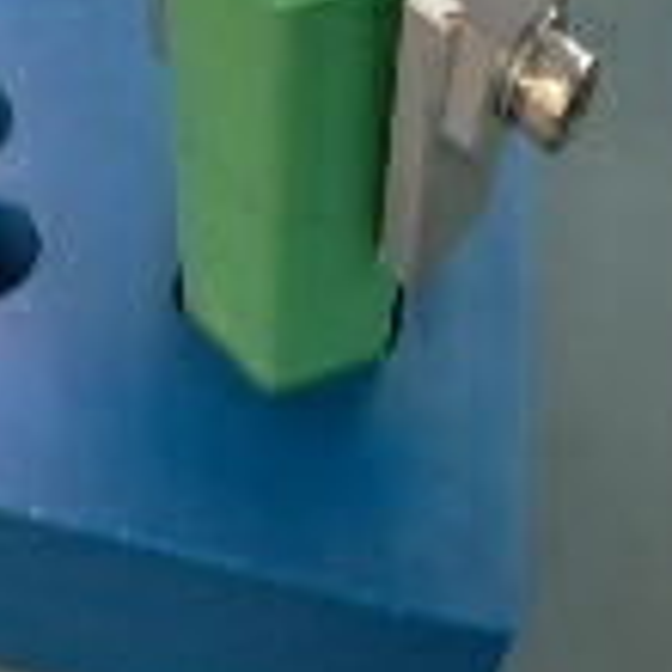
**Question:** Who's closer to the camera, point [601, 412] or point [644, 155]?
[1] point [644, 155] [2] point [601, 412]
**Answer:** [2]

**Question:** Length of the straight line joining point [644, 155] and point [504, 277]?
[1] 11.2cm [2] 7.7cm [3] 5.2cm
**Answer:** [1]

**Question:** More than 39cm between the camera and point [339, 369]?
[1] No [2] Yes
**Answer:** [1]

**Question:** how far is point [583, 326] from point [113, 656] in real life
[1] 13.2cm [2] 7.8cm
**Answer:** [1]

